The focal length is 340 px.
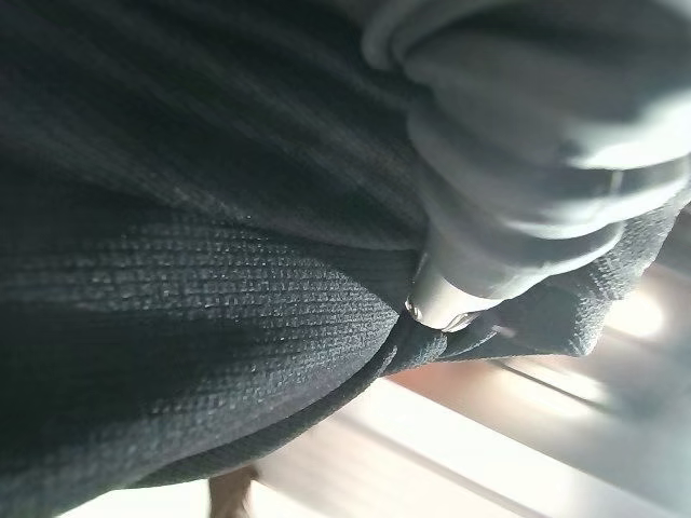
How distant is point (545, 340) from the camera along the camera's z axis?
11.3cm

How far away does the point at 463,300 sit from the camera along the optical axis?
8.4 centimetres

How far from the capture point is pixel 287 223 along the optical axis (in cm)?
6.2

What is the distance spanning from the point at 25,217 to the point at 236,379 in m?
0.04

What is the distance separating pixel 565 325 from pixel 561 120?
0.277ft

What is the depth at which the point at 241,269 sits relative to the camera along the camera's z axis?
0.06m

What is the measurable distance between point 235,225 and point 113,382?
0.03m

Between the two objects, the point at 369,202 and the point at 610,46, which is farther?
the point at 369,202

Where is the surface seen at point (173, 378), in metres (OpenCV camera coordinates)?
(-0.031, 0.017, 0.057)

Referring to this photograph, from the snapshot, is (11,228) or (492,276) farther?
(492,276)

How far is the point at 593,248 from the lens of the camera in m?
0.07

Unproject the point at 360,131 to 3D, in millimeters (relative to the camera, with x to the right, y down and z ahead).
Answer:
(1, -27, 63)

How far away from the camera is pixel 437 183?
6.5cm

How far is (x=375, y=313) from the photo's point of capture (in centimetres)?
8.2

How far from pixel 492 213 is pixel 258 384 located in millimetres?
54

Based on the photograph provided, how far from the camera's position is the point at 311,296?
6.7 centimetres

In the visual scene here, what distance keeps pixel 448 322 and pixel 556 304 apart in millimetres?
39

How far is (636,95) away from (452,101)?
0.075 feet

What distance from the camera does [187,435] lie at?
2.38 inches

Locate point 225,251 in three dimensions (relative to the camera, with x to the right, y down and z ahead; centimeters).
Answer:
(-2.3, -0.5, 6.0)
